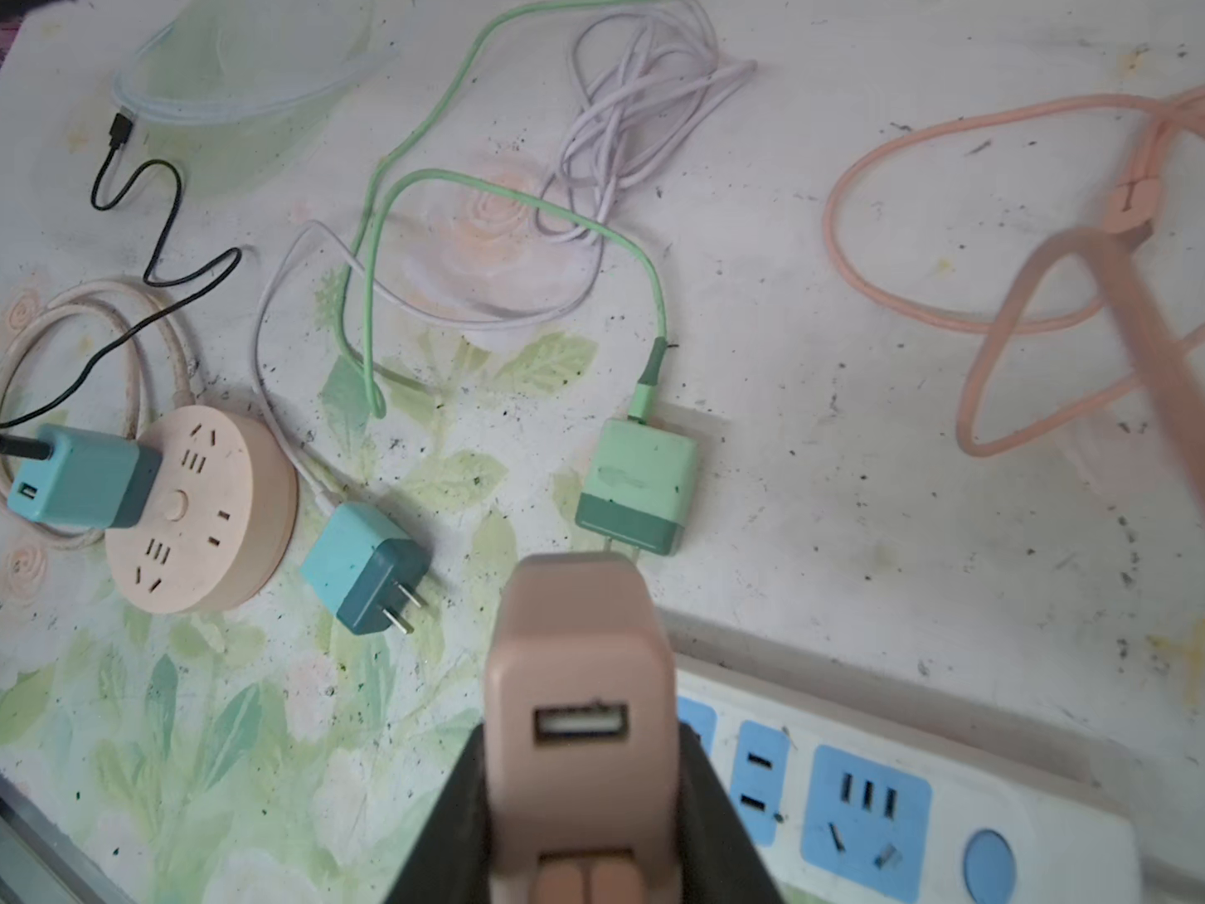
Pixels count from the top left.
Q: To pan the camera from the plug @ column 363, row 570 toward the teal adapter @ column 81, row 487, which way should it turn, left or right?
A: Left.
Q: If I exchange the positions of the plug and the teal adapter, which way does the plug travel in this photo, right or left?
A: Left.
